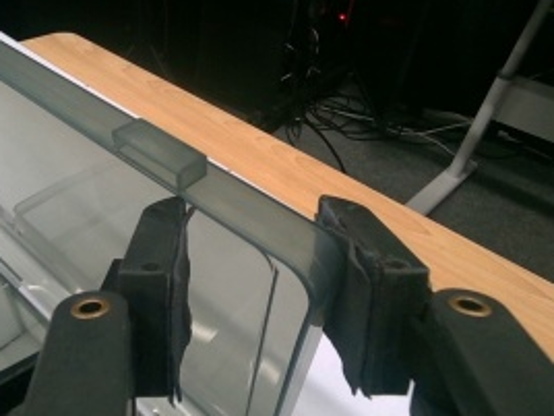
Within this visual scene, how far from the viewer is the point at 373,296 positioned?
7.9 cm

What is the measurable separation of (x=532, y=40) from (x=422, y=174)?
0.528m

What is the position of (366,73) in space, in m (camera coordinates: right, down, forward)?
(0.350, -0.536, 1.853)

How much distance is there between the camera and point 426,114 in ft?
6.225

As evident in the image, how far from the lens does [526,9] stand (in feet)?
4.905

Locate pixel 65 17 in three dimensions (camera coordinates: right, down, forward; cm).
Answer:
(-58.5, -52.8, 116.5)

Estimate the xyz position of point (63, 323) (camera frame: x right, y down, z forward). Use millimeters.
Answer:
(-30, 17, 60)

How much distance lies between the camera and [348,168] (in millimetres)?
1634

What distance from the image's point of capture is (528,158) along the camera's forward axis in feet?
6.096

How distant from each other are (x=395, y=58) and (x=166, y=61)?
2.750ft

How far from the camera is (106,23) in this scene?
4.249 feet

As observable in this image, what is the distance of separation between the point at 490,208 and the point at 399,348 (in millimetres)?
1640

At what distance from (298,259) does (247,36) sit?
1522 mm

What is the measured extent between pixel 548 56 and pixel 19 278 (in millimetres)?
1615

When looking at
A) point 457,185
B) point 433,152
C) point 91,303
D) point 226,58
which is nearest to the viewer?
point 91,303

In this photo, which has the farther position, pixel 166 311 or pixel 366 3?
pixel 366 3

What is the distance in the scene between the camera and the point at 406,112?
6.283 feet

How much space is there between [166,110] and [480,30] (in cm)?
144.3

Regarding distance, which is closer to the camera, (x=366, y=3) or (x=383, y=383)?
(x=383, y=383)

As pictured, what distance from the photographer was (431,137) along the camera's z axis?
1.836 metres

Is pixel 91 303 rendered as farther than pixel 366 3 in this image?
No

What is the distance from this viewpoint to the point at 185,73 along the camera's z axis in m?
1.525

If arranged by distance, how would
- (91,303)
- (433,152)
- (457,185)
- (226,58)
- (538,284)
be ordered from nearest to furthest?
1. (91,303)
2. (538,284)
3. (226,58)
4. (457,185)
5. (433,152)
